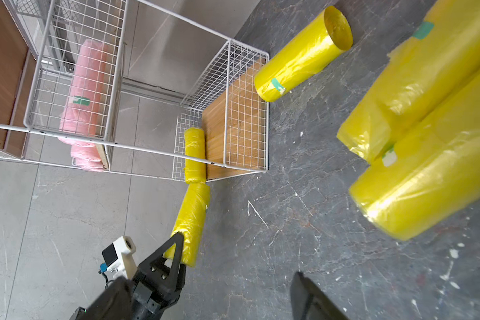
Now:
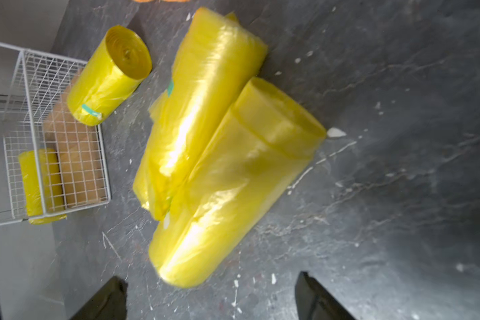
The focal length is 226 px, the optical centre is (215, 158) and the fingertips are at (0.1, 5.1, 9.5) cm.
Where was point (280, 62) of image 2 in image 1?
out of view
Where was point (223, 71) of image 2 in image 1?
out of view
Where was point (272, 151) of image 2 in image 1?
out of view
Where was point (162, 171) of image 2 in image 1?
[395, 110]
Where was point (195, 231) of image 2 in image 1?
[444, 161]
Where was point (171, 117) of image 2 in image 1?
[421, 56]
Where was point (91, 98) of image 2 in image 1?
[285, 72]
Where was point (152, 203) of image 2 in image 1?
[372, 143]
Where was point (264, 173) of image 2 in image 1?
out of view
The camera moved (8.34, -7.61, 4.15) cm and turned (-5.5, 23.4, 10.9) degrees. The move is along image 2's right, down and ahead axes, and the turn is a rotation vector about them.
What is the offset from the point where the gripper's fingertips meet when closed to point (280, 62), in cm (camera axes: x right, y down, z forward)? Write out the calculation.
Match in image 1: out of view, so can't triangulate
Depth ≈ 14.4 cm
Right of the camera ≈ 4.2 cm
Down from the camera ≈ -5.7 cm
Offset = (right, down, depth) - fingertips = (4.2, -5.7, 14.4) - (0.1, 5.1, 9.5) = (4.1, -10.8, 4.9) cm
Between the fingers? no
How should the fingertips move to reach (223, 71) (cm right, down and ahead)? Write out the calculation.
Match in image 1: out of view, so can't triangulate
Depth ≈ 12.6 cm
Right of the camera ≈ 0.4 cm
Down from the camera ≈ -4.5 cm
Offset = (right, down, depth) - fingertips = (0.4, -4.5, 12.6) - (0.1, 5.1, 9.5) = (0.3, -9.6, 3.1) cm
Between the fingers? no
